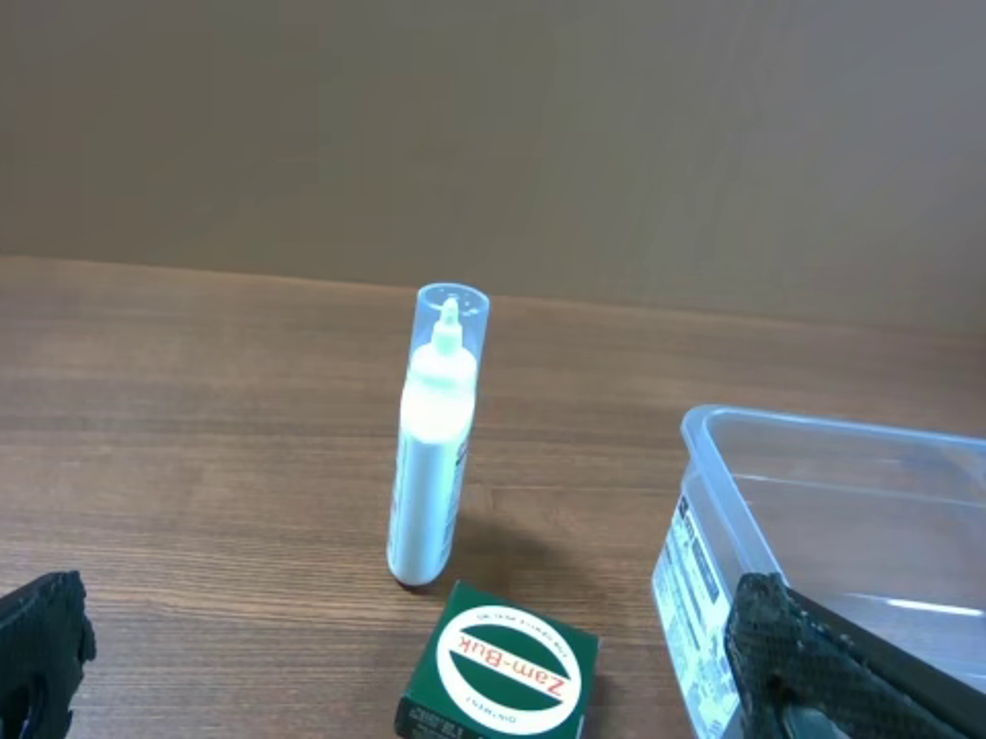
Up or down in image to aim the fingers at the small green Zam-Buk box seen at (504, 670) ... down
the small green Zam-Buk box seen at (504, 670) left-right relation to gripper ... right
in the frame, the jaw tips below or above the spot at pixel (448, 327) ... below
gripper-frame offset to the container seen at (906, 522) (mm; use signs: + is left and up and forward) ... (-234, -129, 178)
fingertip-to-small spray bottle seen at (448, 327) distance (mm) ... 183
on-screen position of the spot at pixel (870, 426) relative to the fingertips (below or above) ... above
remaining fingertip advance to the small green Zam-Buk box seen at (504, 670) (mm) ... 109
